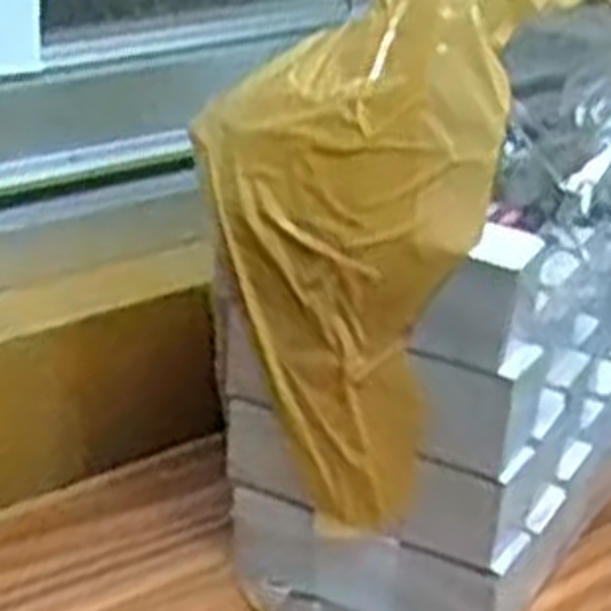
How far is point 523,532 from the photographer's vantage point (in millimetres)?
611

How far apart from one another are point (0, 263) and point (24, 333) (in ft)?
0.166

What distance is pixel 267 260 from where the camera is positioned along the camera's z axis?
0.579 metres

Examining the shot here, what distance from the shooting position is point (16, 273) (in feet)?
2.447

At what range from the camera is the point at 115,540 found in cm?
66.2

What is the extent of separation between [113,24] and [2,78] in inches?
3.54

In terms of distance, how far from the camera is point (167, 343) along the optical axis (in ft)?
2.345

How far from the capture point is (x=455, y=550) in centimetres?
59.4

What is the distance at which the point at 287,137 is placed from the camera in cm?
56.1

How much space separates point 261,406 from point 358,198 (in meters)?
0.102

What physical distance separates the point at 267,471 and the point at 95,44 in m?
0.264

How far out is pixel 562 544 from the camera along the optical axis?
0.661 metres

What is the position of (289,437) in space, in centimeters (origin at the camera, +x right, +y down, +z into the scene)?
(-0.6, 5.3, 60.9)

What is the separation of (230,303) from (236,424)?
0.058 metres

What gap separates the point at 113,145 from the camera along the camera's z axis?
30.71 inches

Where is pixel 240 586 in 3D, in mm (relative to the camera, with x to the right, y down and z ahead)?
(-28, 119, 643)

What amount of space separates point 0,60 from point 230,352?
0.666ft

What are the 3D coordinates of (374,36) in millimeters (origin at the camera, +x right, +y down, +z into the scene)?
(26, -100, 560)
